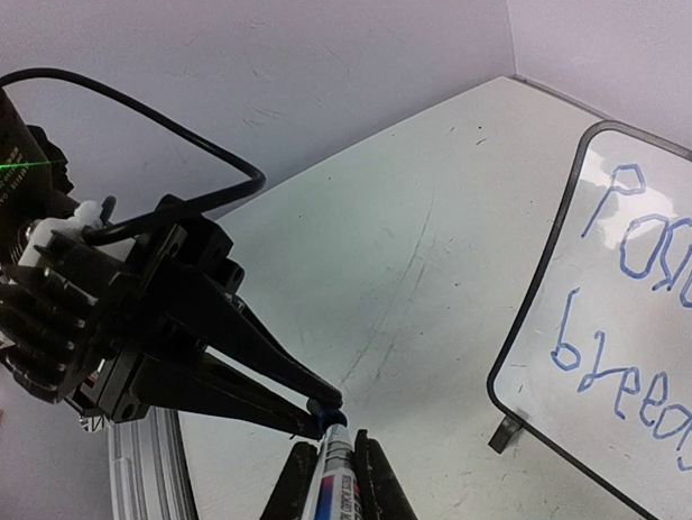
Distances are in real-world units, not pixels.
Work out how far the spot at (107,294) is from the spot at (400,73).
64.8 cm
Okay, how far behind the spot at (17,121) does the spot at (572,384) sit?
10.4 cm
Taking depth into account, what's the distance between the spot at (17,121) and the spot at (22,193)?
3.0 cm
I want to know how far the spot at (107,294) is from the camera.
7.0 cm
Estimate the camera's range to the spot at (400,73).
61.0 cm
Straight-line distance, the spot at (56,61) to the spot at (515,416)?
66.6 cm
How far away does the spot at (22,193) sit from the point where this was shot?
11.9 cm
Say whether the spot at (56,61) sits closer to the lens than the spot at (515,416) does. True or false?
False
